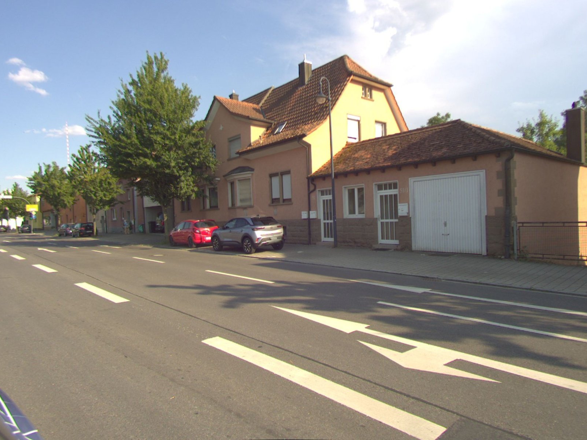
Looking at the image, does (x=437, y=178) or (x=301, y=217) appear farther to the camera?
(x=301, y=217)

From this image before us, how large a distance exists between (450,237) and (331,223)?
5656 millimetres

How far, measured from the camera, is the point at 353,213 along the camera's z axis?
1622cm

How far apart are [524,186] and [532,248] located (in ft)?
6.32

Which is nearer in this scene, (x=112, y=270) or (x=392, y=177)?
(x=112, y=270)

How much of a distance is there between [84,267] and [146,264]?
192 cm

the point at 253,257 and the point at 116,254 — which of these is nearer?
the point at 253,257

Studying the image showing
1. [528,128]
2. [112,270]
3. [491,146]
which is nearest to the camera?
[491,146]

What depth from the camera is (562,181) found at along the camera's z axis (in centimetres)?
1381

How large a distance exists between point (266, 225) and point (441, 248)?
22.5 ft

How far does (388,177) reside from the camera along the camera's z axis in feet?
45.1

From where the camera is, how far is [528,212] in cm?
1135

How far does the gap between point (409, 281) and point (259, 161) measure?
13.1m

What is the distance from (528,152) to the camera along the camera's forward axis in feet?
37.5

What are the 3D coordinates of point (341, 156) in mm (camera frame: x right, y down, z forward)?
(2241, -2924, 17334)

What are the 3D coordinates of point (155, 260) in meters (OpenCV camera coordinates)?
(-5.40, 1.54, 14.29)

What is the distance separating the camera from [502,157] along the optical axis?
425 inches

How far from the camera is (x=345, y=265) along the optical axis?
36.8 ft

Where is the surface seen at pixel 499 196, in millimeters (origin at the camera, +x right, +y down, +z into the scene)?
(6078, -669, 10838)

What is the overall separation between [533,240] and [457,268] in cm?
385

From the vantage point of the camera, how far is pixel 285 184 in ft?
60.8

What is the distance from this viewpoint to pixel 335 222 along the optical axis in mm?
15272

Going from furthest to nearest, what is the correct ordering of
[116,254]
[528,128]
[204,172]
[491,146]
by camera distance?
[528,128] > [204,172] > [116,254] > [491,146]
